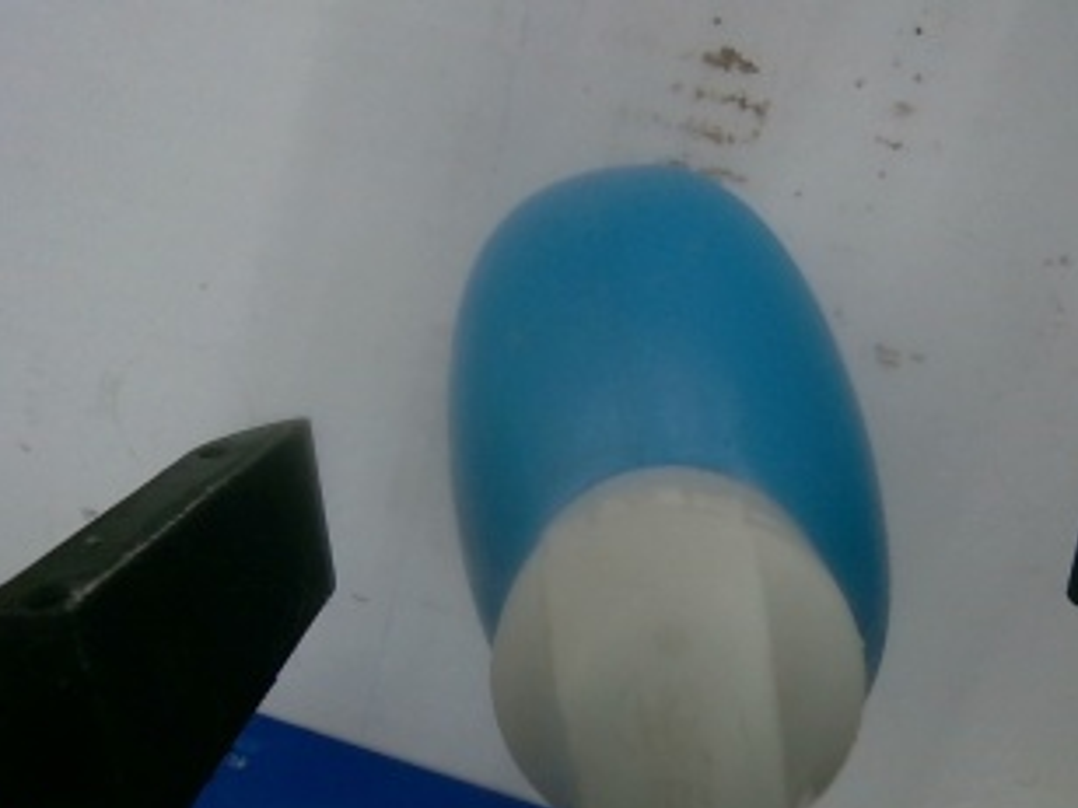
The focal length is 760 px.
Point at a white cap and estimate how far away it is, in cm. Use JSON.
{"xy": [680, 687], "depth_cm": 5.7}
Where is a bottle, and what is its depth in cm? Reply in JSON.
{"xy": [666, 494], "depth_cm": 6.8}
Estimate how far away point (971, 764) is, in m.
0.270
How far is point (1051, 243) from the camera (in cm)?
23.4
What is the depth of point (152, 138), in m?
0.244
